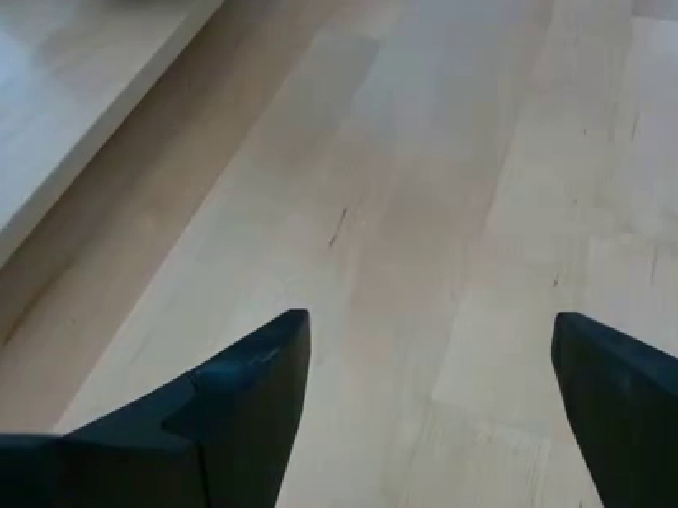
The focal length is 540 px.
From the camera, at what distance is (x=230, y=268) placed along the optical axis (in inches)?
10.03

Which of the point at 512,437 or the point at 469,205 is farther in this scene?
the point at 469,205

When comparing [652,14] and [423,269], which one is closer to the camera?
[423,269]

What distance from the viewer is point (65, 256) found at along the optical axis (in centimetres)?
27.3

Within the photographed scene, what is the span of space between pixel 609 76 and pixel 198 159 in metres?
0.231

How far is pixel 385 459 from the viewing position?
19.8 centimetres

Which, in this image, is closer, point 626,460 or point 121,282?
point 626,460

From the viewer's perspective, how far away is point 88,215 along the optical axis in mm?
285

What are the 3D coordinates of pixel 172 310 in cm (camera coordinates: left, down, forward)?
(7.5, 2.6, 24.6)

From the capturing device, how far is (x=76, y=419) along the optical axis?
22.6 cm

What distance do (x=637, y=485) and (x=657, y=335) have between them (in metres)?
0.153

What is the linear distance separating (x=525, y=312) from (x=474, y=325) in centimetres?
2.2

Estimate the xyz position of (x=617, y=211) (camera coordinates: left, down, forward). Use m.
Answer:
(-0.129, -0.019, 0.238)

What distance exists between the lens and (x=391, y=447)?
7.87 inches

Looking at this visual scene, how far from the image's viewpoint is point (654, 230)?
0.758 ft

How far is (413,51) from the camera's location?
0.320m

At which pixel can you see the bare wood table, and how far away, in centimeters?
(583, 159), 25.8 centimeters

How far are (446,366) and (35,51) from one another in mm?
270
